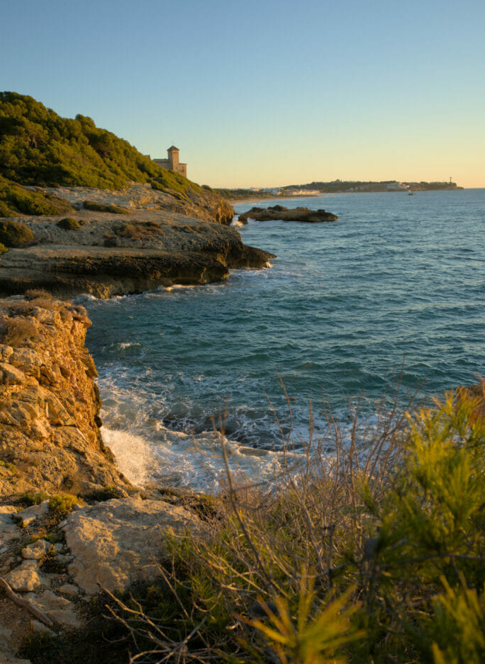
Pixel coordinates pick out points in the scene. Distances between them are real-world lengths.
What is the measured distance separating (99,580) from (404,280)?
25824 mm

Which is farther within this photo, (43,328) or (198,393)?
(198,393)

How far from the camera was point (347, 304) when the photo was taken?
21346 mm

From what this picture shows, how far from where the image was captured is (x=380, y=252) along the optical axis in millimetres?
37330

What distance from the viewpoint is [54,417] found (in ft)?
22.8

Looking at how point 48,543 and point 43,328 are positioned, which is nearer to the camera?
point 48,543

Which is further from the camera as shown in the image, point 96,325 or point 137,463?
point 96,325

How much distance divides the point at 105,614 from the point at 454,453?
2913 mm

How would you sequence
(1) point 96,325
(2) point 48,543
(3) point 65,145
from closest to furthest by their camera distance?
1. (2) point 48,543
2. (1) point 96,325
3. (3) point 65,145

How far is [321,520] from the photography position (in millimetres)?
2722

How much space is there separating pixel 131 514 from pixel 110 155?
142 feet

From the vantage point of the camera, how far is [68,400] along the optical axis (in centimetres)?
799

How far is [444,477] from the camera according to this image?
5.26 ft

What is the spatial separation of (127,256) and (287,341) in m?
11.8

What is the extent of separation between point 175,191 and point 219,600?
43.5m

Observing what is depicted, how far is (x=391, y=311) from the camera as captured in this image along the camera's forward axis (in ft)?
65.0

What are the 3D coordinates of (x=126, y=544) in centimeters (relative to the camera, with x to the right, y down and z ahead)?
(-108, 198, 402)

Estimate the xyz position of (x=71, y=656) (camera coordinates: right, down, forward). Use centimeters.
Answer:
(-116, 220, 292)

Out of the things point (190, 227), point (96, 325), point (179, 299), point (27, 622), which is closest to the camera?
point (27, 622)

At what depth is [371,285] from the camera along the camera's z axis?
2532 cm

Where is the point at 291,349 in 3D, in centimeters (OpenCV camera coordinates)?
(178, 62, 1559)

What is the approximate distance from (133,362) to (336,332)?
8.00m

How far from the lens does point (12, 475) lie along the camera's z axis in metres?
5.55
